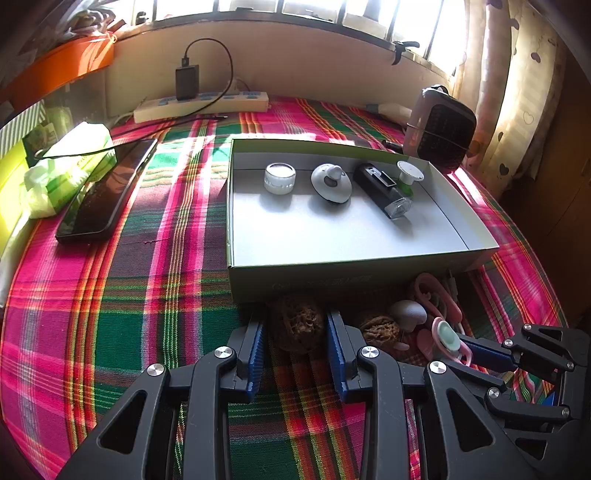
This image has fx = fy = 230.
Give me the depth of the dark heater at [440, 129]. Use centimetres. 25.3 centimetres
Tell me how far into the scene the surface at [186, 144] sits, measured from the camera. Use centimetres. 24.2 centimetres
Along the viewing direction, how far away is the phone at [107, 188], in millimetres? 169 millimetres
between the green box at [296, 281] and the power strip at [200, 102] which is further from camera the power strip
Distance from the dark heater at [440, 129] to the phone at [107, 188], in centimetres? 43.2 centimetres
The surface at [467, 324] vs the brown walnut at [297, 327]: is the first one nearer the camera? no
